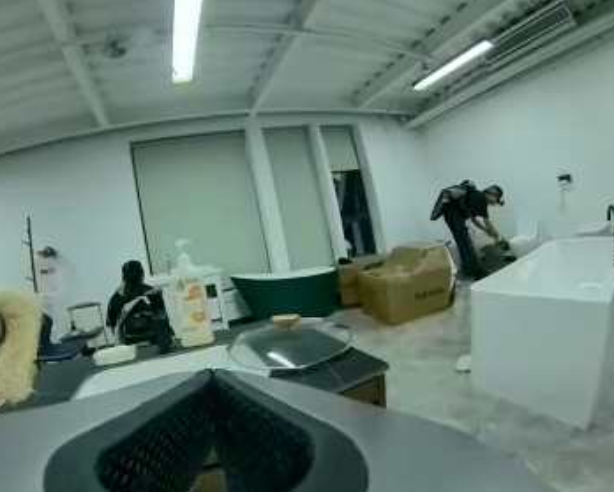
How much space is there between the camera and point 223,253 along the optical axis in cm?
330.5

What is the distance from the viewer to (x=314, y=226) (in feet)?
13.026

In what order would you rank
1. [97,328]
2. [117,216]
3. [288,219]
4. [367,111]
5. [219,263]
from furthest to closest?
[367,111], [288,219], [219,263], [117,216], [97,328]

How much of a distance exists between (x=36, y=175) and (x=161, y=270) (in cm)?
204.7

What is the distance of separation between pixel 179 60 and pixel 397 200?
379.4cm

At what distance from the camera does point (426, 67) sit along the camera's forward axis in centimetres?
301.8

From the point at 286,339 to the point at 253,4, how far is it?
2.516 metres

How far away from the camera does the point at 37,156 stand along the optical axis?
206.6 cm

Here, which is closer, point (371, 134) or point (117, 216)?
point (117, 216)

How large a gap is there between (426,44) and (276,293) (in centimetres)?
340.5

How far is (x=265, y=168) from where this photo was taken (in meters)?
3.554

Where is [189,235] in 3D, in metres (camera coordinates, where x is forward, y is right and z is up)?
(3.096, -1.441, 0.134)

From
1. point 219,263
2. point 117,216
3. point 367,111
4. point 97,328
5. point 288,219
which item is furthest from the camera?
point 367,111

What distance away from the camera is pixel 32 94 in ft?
4.834

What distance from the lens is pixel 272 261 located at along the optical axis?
3532 mm

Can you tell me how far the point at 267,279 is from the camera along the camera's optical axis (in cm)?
276.4

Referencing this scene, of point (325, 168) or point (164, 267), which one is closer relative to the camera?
point (164, 267)

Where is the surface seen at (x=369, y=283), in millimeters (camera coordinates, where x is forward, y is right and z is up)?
(2876, 655, -379)

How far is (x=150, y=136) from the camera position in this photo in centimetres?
283.7

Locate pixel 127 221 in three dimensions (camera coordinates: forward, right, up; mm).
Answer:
(2644, -2073, 299)

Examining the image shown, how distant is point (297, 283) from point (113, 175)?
2543 mm

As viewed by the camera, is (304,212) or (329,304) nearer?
(329,304)

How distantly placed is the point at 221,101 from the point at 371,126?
254.2cm
